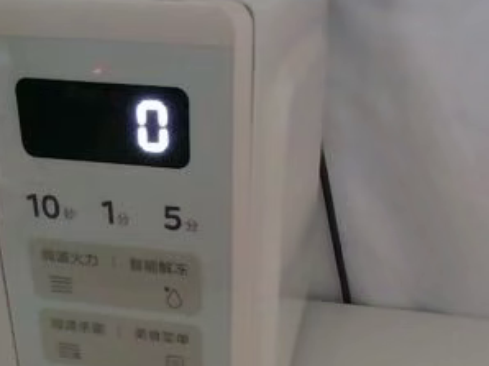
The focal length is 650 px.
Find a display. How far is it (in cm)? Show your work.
Pixel: (77, 122)
Edge pixels: (20, 117), (188, 129)
Size in the image = √((188 - 20)² + (129 - 117)²) = 168 px
True size ≈ 5.1 cm
Depth = focal length · true size / size in the image = 650 · 5.1 / 168 = 19.7 cm
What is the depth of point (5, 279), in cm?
21.8
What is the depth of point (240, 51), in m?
0.18
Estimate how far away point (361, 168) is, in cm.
48.2
